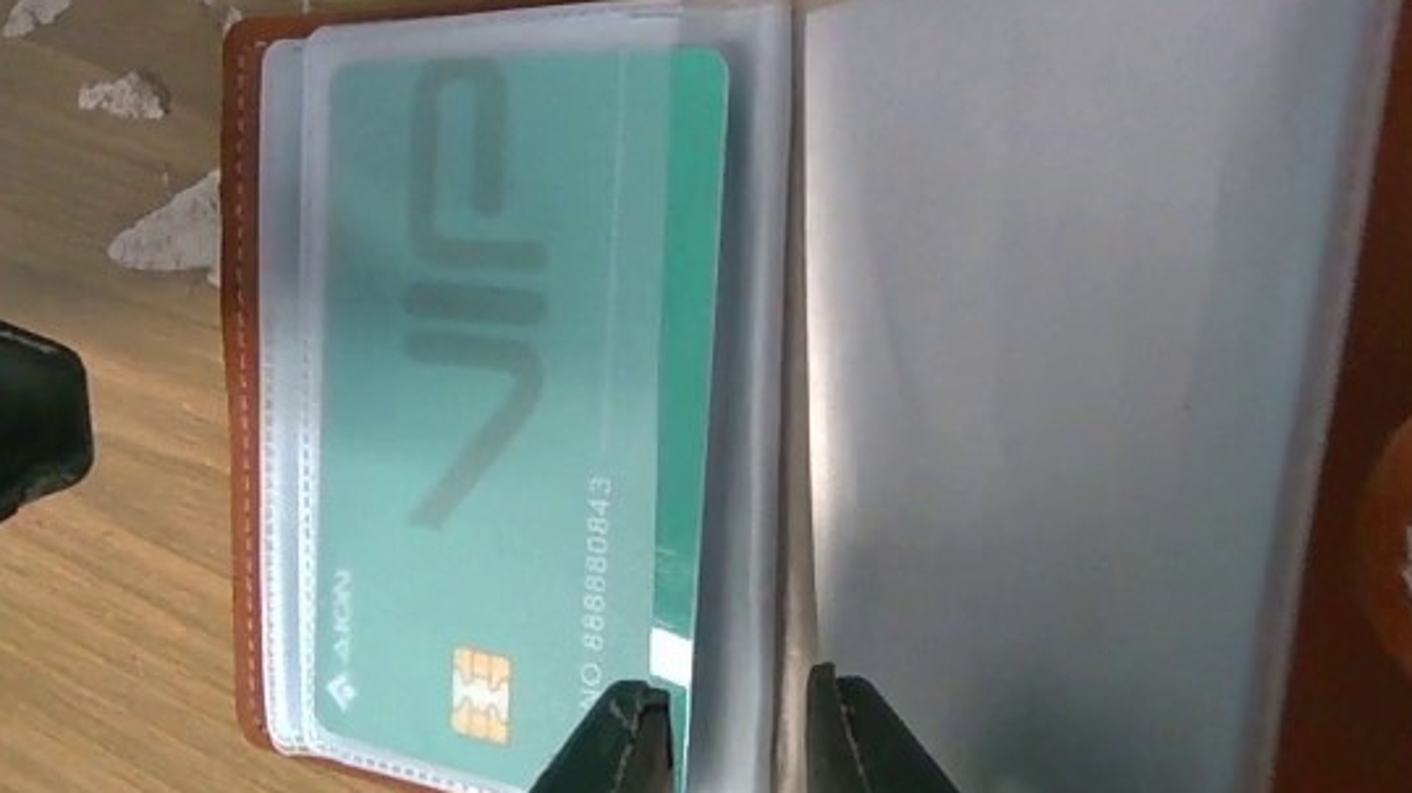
Length of the teal-green credit card seen at column 517, row 213 (longest side)?
[1] 5 cm
[2] 9 cm
[3] 16 cm
[4] 3 cm
2
